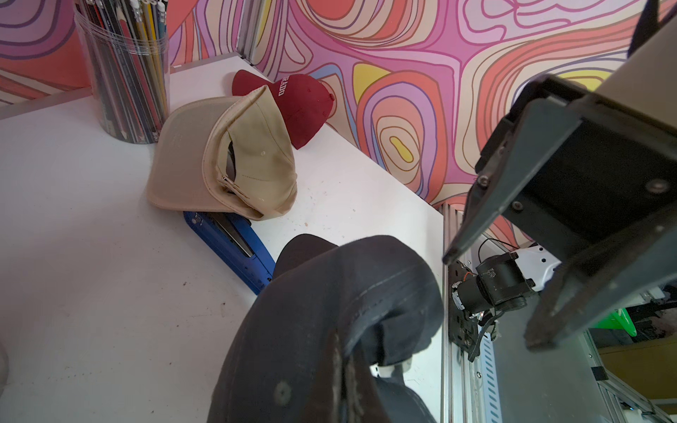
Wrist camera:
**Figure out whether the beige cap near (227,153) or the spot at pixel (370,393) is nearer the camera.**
The spot at pixel (370,393)

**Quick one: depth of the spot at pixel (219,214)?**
0.336 meters

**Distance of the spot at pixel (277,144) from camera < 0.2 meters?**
No

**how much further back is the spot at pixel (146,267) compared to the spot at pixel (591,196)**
0.163 meters

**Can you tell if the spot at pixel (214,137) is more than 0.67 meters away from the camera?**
No

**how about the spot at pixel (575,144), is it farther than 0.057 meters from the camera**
Yes

